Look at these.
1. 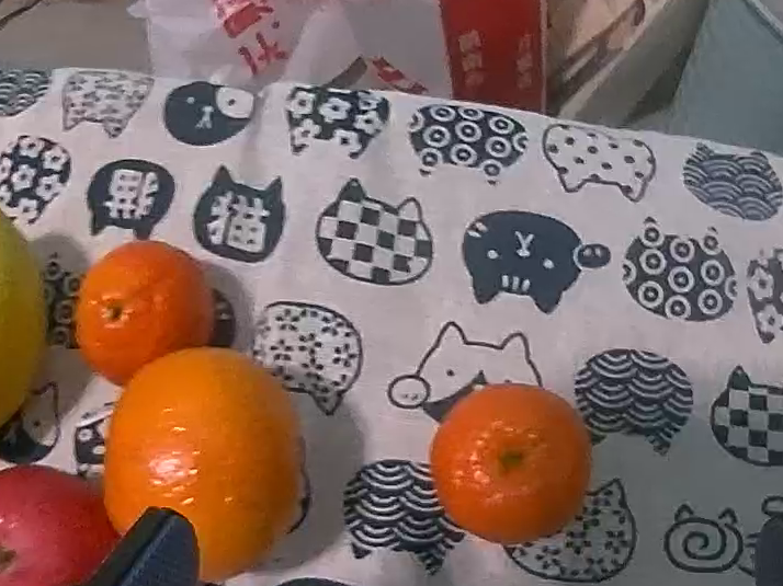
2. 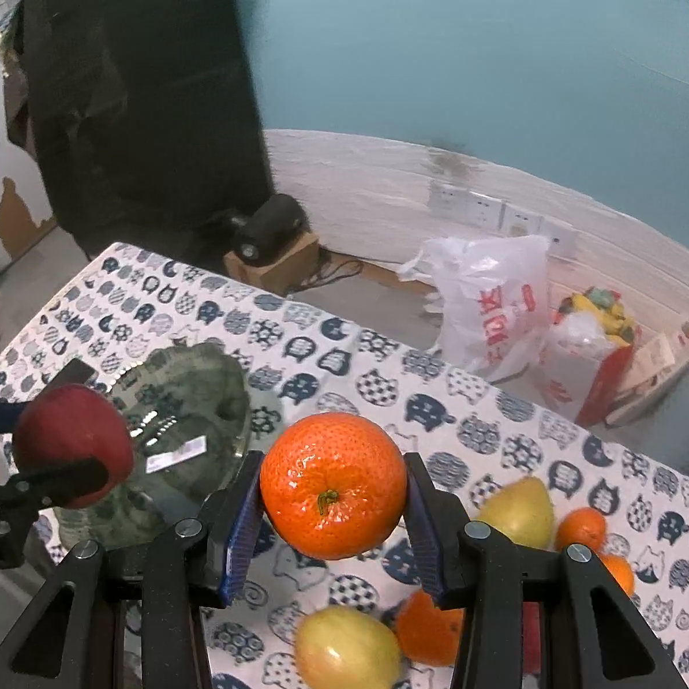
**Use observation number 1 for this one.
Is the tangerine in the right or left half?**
right

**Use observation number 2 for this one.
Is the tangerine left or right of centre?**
right

